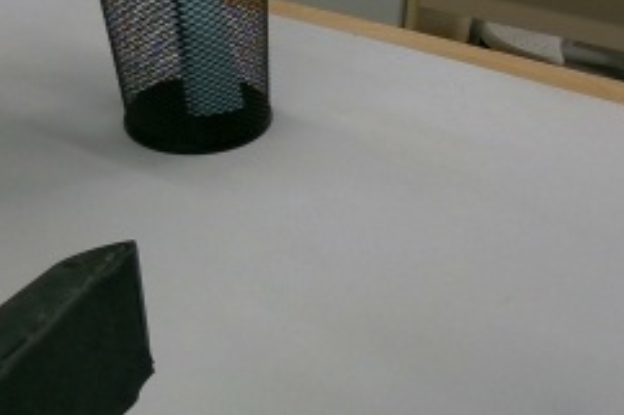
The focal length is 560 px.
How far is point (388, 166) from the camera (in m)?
0.298
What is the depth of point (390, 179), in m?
0.288
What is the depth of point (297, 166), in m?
0.293
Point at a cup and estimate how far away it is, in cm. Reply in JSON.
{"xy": [148, 45], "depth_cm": 26.1}
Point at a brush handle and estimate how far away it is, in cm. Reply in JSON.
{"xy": [210, 45], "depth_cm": 26.7}
